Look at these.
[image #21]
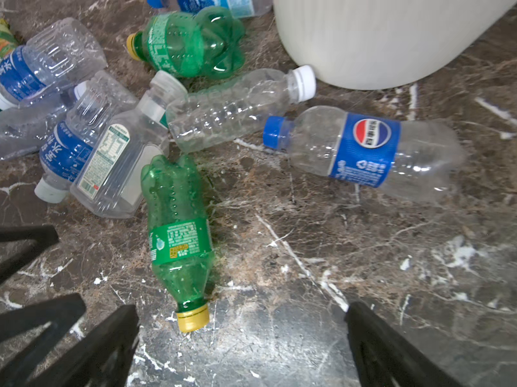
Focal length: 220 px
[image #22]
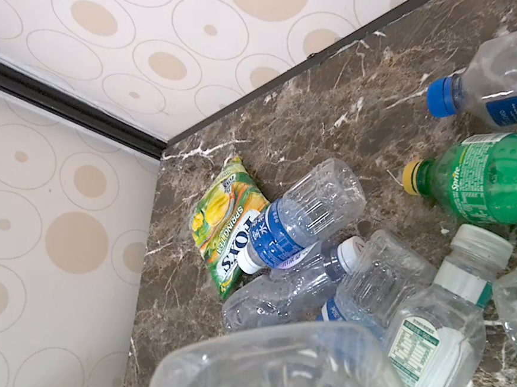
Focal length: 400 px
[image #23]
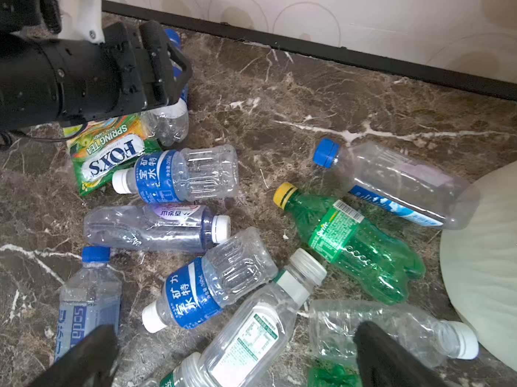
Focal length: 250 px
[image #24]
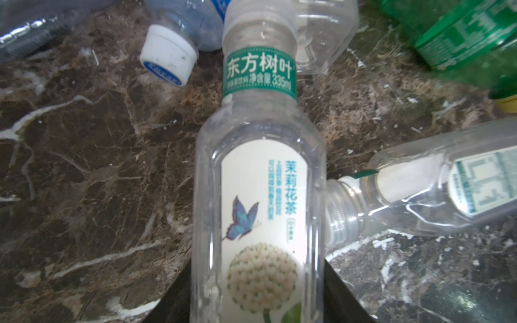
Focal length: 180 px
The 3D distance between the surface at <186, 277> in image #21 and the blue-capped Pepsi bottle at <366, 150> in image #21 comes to 0.186 m.
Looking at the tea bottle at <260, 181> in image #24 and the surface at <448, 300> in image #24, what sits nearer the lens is the tea bottle at <260, 181> in image #24.
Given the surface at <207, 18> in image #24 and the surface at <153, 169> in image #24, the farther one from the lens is the surface at <153, 169> in image #24.
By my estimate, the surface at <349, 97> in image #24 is 0.167 m from the camera.
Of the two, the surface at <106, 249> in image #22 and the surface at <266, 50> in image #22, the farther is the surface at <106, 249> in image #22.
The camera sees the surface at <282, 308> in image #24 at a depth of 0.063 m.
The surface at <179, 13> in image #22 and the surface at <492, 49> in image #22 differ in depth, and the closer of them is the surface at <492, 49> in image #22.
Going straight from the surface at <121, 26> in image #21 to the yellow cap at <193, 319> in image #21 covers 0.394 m.
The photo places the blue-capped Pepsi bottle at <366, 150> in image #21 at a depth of 0.180 m.
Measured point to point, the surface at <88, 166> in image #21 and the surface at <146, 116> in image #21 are 0.080 m apart.
